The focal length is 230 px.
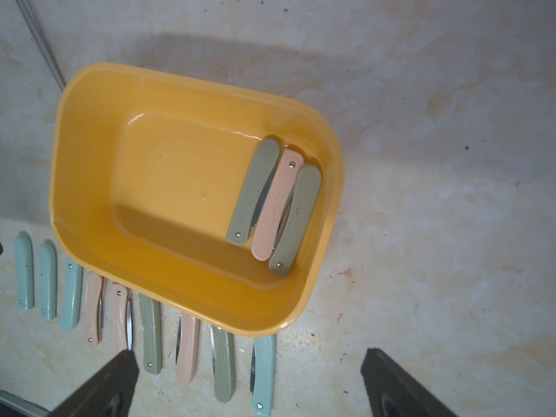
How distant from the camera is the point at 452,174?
0.207 meters

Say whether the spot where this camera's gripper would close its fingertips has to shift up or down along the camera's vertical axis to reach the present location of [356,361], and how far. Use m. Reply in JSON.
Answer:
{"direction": "down", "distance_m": 0.083}

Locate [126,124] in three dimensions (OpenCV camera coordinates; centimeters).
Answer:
(-15.5, -7.9, 22.5)

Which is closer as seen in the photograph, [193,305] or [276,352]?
[193,305]

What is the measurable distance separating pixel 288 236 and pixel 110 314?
0.244 metres

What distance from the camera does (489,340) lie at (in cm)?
21.2

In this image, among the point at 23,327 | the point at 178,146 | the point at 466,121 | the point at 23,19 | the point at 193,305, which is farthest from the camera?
the point at 23,327

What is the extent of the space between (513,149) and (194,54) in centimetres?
28.1

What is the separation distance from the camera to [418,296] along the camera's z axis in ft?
0.713

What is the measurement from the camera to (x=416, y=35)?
0.665 ft

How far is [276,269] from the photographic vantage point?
21.9 cm

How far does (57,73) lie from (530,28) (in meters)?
0.448

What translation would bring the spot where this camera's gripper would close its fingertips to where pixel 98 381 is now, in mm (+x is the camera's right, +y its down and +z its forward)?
(-47, -3, -27)

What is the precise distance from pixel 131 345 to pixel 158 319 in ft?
0.183

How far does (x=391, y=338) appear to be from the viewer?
223 millimetres

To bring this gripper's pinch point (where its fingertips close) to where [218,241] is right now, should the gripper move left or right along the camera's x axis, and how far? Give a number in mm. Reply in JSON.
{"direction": "left", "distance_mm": 53}

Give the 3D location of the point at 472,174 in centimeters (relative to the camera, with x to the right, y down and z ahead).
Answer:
(15.1, -2.4, 20.5)

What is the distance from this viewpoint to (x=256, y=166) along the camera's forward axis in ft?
0.707

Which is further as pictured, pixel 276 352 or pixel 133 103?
pixel 276 352

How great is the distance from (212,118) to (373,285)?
20.9cm

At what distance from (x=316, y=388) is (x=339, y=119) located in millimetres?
244

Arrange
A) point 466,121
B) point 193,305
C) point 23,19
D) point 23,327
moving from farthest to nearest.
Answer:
point 23,327, point 23,19, point 466,121, point 193,305

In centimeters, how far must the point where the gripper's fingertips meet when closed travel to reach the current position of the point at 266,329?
8.4

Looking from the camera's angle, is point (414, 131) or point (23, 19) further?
point (23, 19)

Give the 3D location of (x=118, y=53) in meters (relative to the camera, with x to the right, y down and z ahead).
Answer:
(-0.176, -0.159, 0.244)

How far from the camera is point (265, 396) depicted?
238 millimetres

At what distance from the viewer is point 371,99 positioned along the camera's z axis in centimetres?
21.1
